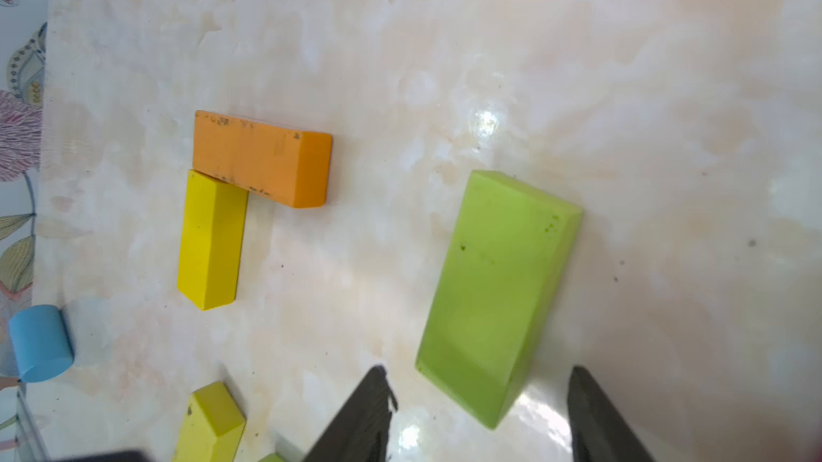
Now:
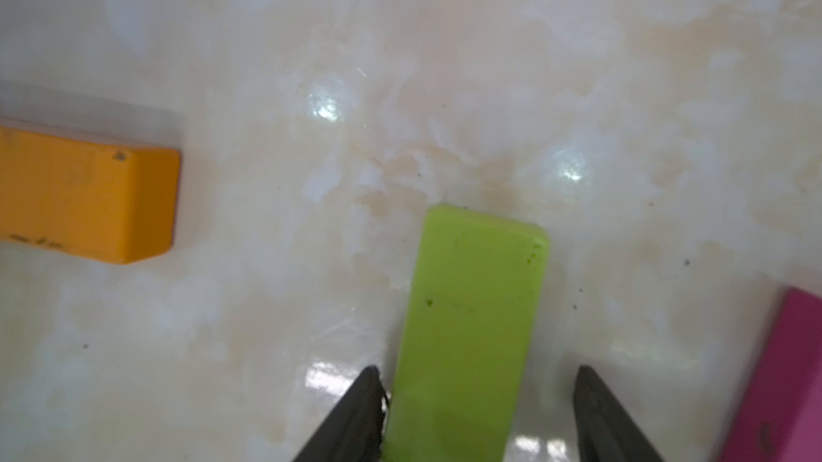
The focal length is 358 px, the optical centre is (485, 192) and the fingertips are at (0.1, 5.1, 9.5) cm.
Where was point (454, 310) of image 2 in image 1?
[480, 259]
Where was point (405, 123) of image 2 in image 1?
[470, 105]
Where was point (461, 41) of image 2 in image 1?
[515, 29]
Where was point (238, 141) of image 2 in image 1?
[363, 126]
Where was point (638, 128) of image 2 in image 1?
[688, 92]
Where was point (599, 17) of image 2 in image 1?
out of view
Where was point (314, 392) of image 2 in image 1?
[400, 319]
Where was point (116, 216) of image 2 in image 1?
[293, 175]
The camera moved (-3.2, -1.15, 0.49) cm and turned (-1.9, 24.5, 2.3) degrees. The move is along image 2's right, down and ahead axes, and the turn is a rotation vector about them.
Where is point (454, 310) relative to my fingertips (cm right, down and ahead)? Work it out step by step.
In image 1: (480, 259)
Lens distortion: small
Corrected for the turn = (480, 259) rotated by (1.9, -24.5, -2.3) degrees = (319, 256)
Disparity in x = 319 - 454 = -135 px
Pixels from centre = 319 - 485 = -166 px
Depth = (focal length * move right - pixels from centre * move ahead) / disparity = (358 * (-3.2) - (-166) * 0.49) / (-135) = (-1145.6 - (-81.34)) / (-135) = -1064.26 / (-135) = 7.9 cm
Right of the camera ~ -0.7 cm
Down from the camera ~ 2.4 cm
From the fingertips = (right, down, depth) - fingertips = (-0.7, 2.4, 7.9) - (0.1, 5.1, 9.5) = (-0.8, -2.7, -1.6) cm
Would the fingertips close on that exact spot? no
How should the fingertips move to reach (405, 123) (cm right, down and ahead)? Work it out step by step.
In image 1: (470, 105)
Lens distortion: small
Corrected for the turn = (470, 105) rotated by (1.9, -24.5, -2.3) degrees = (298, 85)
Disparity in x = 298 - 405 = -107 px
Pixels from centre = 298 - 485 = -187 px
Depth = (focal length * move right - pixels from centre * move ahead) / disparity = (358 * (-3.2) - (-187) * 0.49) / (-107) = (-1145.6 - (-91.63)) / (-107) = -1053.97 / (-107) = 9.9 cm
Right of the camera = (x - centre x) * depth / focal length = (405 - 485) * 9.9 / 358 = -2.2 cm
Down from the camera = (y - centre y) * depth / focal length = (123 - 192) * 9.9 / 358 = -1.9 cm
From the fingertips = (right, down, depth) - fingertips = (-2.2, -1.9, 9.9) - (0.1, 5.1, 9.5) = (-2.3, -7.0, 0.4) cm
Would the fingertips close on that exact spot? no
